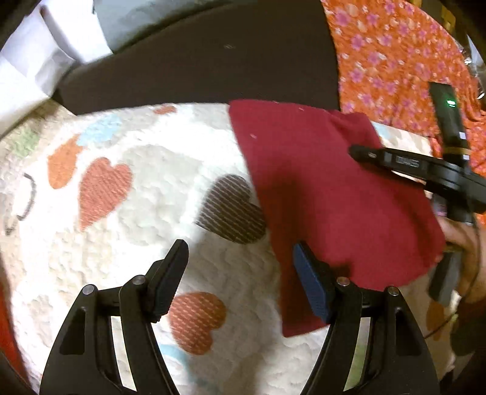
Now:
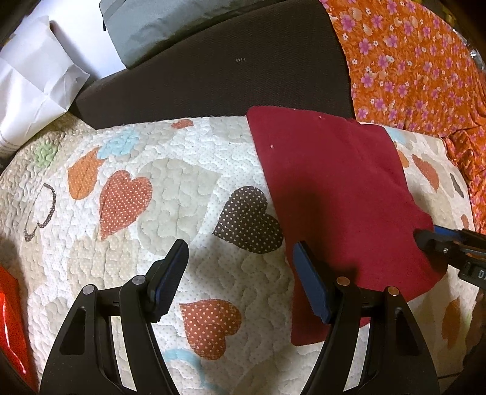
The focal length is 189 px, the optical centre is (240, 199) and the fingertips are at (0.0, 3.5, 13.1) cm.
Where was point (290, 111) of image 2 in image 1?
[272, 104]
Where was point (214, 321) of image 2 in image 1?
[199, 314]
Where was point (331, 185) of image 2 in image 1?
[316, 177]
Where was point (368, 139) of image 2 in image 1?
[355, 130]
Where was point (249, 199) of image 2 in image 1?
[232, 187]
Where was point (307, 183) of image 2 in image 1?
[291, 174]
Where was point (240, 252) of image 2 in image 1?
[223, 242]
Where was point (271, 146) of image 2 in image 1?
[253, 136]
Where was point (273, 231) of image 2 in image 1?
[256, 221]
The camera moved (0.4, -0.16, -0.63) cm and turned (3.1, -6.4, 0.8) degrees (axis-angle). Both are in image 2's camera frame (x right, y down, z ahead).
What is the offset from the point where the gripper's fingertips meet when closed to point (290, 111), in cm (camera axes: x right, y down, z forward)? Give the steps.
Match in image 1: (272, 104)
Lens distortion: too large to triangulate
Estimated depth ≈ 20.7 cm
Right of the camera ≈ 6.1 cm
Down from the camera ≈ -10.8 cm
Offset = (right, down, depth) − fingertips = (6.1, -10.8, 20.7) − (0.0, 3.5, 13.1) = (6.1, -14.3, 7.6) cm
Would closing now pinch that exact spot? no
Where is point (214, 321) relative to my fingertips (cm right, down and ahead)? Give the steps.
Match in image 1: (199, 314)
Lens distortion: too large to triangulate
Estimated depth ≈ 15.0 cm
Right of the camera ≈ -2.5 cm
Down from the camera ≈ 11.4 cm
Offset = (right, down, depth) − fingertips = (-2.5, 11.4, 15.0) − (0.0, 3.5, 13.1) = (-2.5, 7.9, 1.9) cm
Would closing now pinch that exact spot? no
